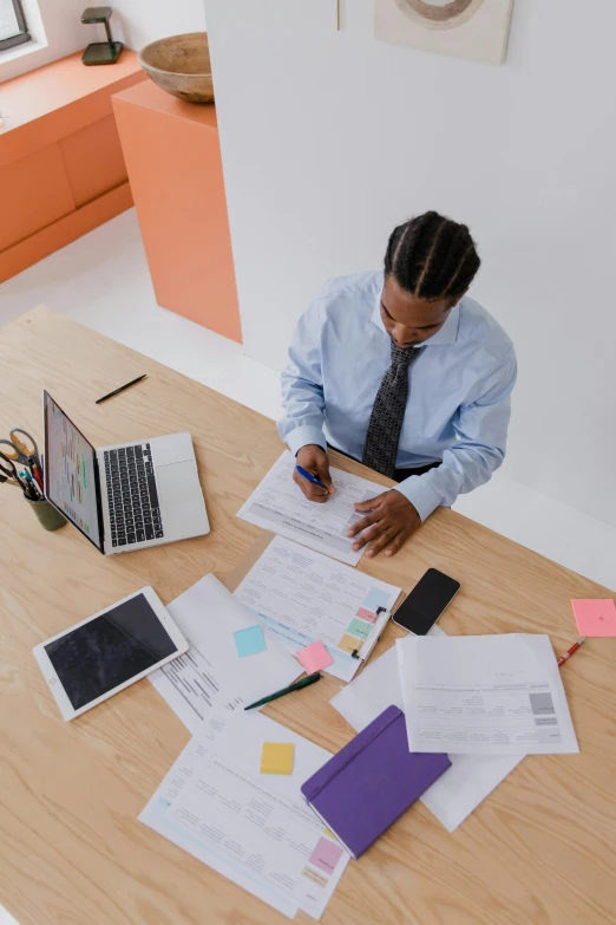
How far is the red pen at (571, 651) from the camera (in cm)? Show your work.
Edges: (584, 638), (557, 665)
Real size across the view ≈ 6.5 cm
Size in pixels = √((584 - 557)² + (665 - 638)²) = 38 px
Focal length ≈ 730 px
Distance from the camera = focal length · real size / size in pixels = 730 · 6.5 / 38 = 124.9 cm
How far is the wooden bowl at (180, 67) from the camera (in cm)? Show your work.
Edges: (138, 61), (210, 61)
Real size across the view ≈ 28.5 cm
Size in pixels = 210 - 138 = 72 px
Distance from the camera = focal length · real size / size in pixels = 730 · 28.5 / 72 = 289.0 cm
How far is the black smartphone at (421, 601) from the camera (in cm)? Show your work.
Edges: (445, 574), (405, 630)
Real size across the view ≈ 12.5 cm
Size in pixels = √((445 - 405)² + (630 - 574)²) = 69 px
Distance from the camera = focal length · real size / size in pixels = 730 · 12.5 / 69 = 132.2 cm
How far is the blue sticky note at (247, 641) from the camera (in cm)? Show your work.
Edges: (235, 644), (264, 637)
Real size across the view ≈ 5.4 cm
Size in pixels = √((264 - 235)² + (644 - 637)²) = 30 px
Distance from the camera = focal length · real size / size in pixels = 730 · 5.4 / 30 = 131.4 cm
